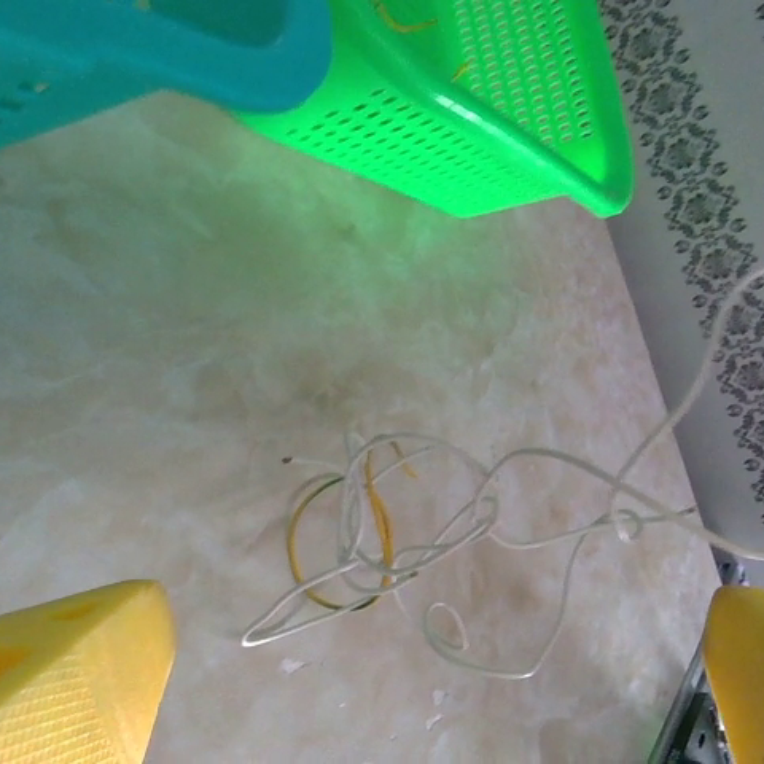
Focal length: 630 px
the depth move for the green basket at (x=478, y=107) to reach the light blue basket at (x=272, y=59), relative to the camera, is closer
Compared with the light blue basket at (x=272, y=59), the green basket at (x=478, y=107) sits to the right in the photo.
